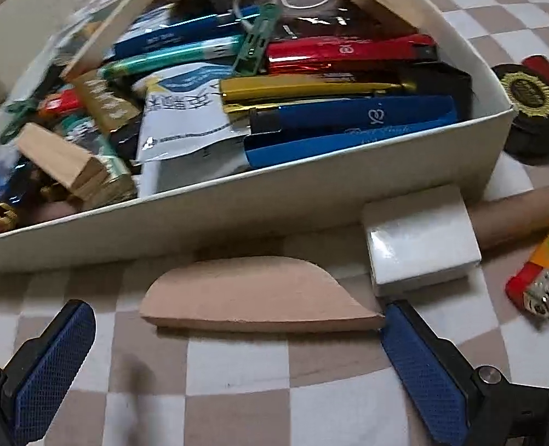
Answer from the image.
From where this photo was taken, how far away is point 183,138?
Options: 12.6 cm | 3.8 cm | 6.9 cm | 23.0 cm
12.6 cm
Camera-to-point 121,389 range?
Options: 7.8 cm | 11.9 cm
11.9 cm
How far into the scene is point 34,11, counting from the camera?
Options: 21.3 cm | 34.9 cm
34.9 cm
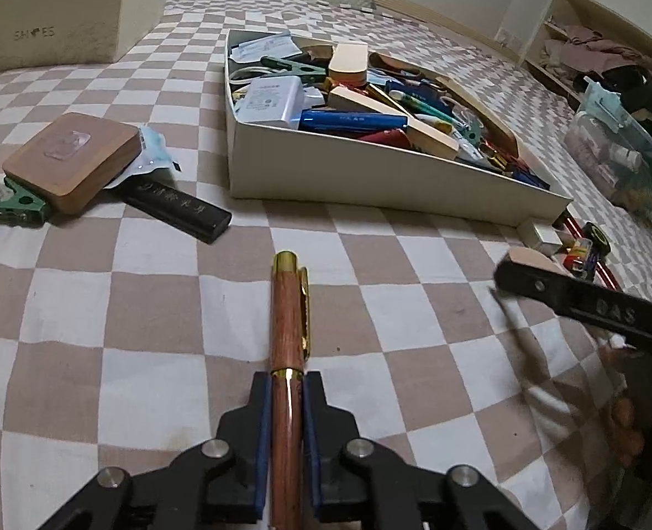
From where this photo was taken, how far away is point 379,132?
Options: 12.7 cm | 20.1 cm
20.1 cm
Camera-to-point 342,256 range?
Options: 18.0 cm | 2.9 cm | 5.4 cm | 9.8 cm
18.0 cm
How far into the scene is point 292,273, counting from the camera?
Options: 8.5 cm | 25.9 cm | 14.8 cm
14.8 cm
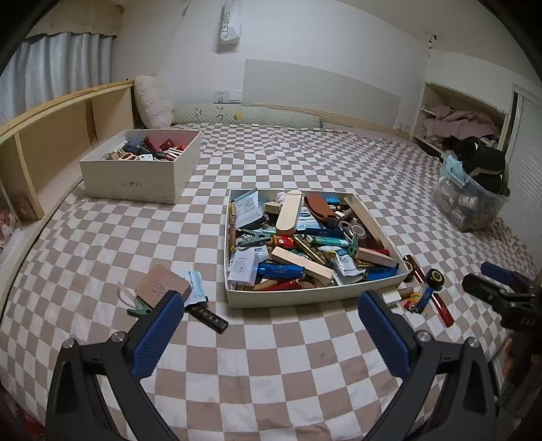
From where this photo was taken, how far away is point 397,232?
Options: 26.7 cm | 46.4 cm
46.4 cm
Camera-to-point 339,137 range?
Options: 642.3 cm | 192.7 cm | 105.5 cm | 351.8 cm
105.5 cm
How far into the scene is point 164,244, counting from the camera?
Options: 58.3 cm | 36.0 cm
36.0 cm
